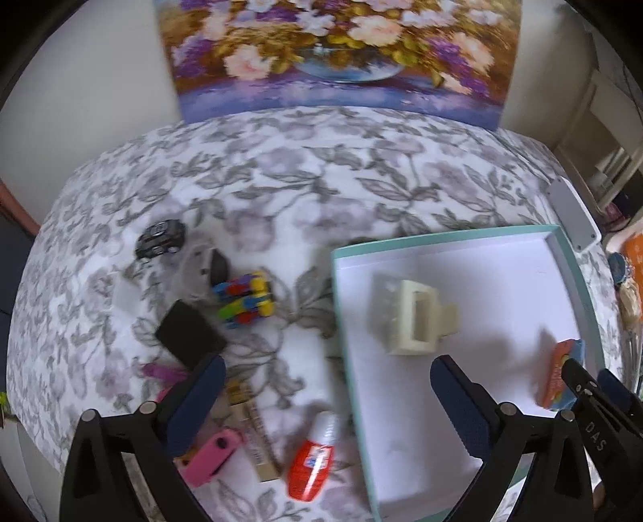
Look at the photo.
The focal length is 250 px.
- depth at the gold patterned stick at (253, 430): 147 mm
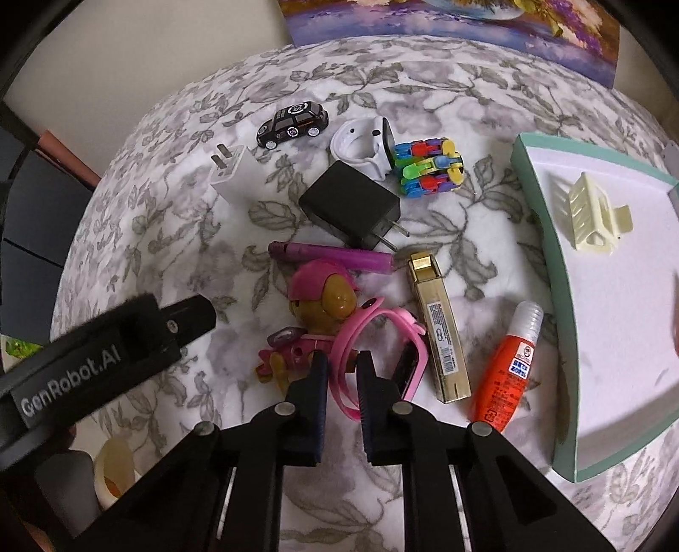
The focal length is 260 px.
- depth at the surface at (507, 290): 135 mm
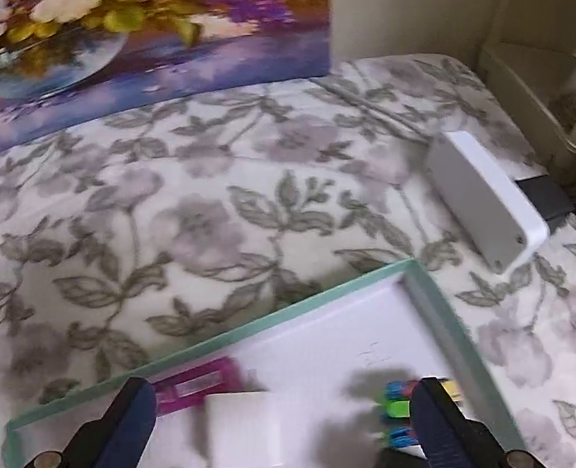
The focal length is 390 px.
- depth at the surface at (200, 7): 309 mm
